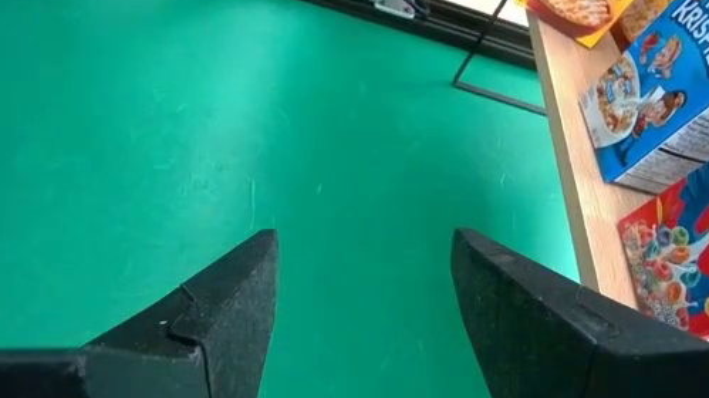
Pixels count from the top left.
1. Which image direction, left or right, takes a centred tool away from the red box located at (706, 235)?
left
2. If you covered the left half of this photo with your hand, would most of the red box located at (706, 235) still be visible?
yes
